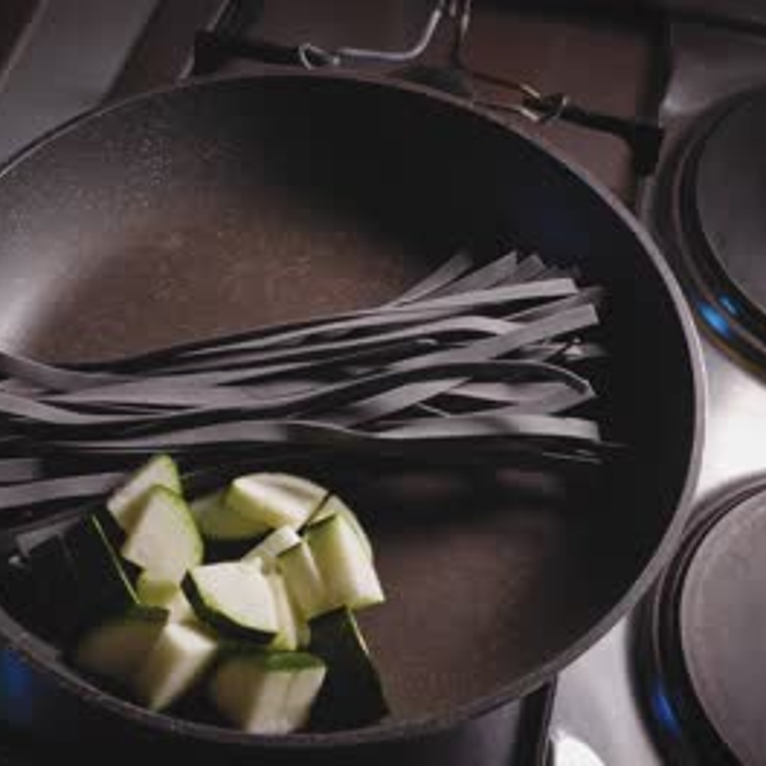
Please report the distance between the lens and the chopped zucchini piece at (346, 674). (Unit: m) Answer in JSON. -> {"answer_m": 0.645}
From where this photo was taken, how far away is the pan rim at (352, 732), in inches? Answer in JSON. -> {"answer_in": 24.1}
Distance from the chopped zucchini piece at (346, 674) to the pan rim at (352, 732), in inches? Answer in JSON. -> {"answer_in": 1.4}
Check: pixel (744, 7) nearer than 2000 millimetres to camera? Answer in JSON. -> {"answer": true}
